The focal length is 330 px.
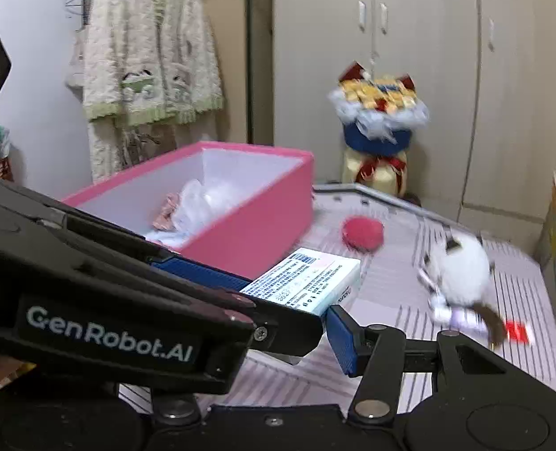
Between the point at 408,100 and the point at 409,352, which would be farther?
the point at 408,100

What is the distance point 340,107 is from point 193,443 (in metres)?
0.87

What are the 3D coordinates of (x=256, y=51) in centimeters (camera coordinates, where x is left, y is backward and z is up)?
(8.7, -125.6, 73.2)

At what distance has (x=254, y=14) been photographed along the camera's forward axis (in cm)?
118.1

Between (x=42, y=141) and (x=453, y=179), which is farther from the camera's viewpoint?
(x=42, y=141)

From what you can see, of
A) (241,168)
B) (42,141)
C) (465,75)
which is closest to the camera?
(241,168)

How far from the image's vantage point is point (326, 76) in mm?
1043

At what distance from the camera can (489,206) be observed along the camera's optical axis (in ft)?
3.24

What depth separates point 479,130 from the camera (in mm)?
907

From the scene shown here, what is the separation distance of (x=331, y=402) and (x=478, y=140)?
1014mm

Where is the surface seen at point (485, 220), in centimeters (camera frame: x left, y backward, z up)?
(-73.6, -101.1, 2.5)

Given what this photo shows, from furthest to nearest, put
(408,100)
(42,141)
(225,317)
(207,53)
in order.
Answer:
(42,141) > (207,53) > (408,100) > (225,317)

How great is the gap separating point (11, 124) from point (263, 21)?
1.22m

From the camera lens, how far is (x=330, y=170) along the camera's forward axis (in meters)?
1.18

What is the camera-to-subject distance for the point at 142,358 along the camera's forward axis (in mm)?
60

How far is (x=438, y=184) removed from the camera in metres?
1.04

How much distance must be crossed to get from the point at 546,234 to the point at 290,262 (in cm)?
117.7

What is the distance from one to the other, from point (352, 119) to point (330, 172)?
38.5 cm

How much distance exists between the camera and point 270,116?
134.5 centimetres

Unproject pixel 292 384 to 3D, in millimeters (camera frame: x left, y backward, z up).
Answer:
(-12, -253, -132)

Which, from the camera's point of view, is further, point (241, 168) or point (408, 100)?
point (408, 100)

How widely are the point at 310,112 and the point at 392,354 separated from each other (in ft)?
3.69

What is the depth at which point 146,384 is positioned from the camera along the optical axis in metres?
0.06
